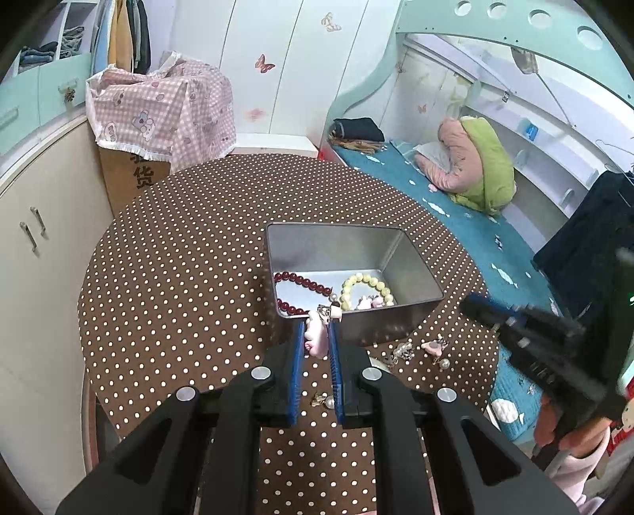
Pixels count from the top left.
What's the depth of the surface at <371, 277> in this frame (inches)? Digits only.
10.8
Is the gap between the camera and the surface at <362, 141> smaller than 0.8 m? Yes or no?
no
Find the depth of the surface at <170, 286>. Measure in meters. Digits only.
0.217
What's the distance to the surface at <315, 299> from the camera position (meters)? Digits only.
0.247
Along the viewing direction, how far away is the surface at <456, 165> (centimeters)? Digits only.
125.3
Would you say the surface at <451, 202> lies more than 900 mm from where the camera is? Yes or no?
yes
